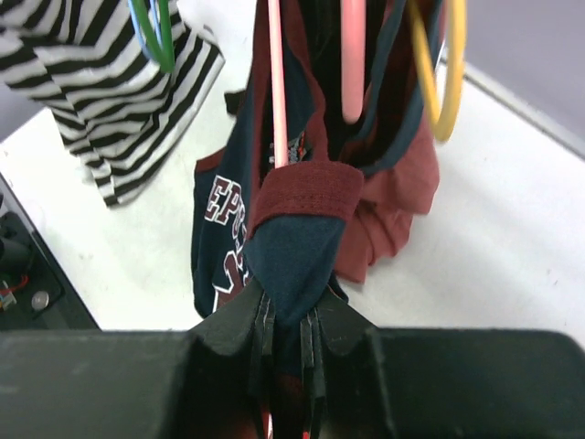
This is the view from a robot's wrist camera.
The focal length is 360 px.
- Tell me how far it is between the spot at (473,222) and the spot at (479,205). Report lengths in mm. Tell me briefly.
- The real-world distance between the spot at (473,222) and the spot at (479,205) is approximately 29 millimeters.
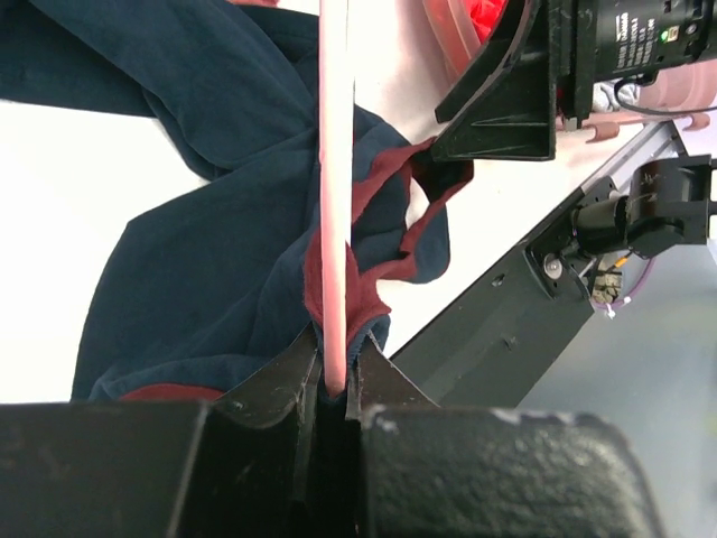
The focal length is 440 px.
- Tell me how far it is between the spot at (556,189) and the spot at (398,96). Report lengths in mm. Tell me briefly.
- The real-world distance between the spot at (556,189) and the spot at (398,96) is approximately 239 millimeters.
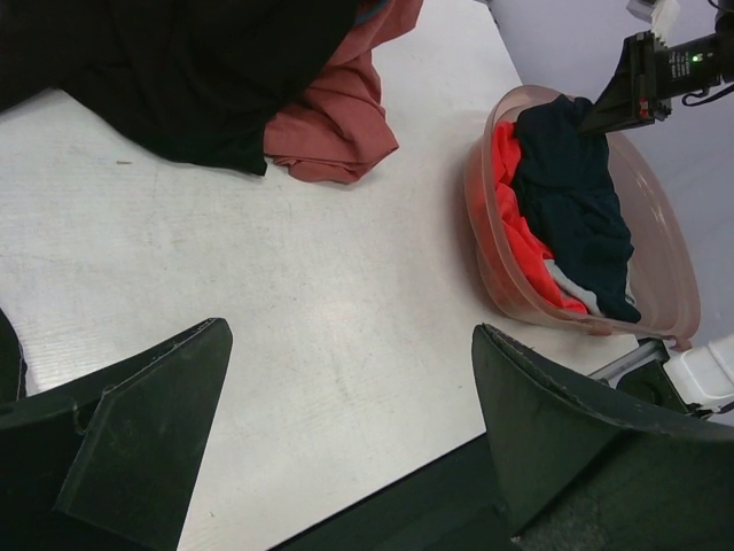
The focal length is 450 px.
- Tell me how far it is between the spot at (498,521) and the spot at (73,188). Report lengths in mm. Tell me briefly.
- The real-world distance between the spot at (498,521) and the spot at (73,188) is approximately 517 millimeters.
